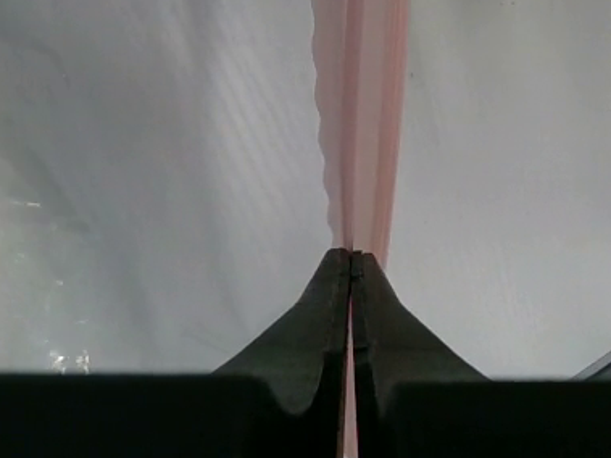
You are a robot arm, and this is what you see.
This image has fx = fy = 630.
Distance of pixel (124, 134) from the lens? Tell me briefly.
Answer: Pixel (124, 134) sits 8.1 in from the camera.
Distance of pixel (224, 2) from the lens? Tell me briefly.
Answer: Pixel (224, 2) sits 7.9 in from the camera.
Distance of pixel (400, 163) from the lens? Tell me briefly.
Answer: Pixel (400, 163) sits 9.9 in from the camera.
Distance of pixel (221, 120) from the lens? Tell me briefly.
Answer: Pixel (221, 120) sits 8.5 in from the camera.
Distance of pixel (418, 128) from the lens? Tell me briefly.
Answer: Pixel (418, 128) sits 9.8 in from the camera.
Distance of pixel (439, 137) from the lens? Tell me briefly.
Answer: Pixel (439, 137) sits 10.0 in from the camera.
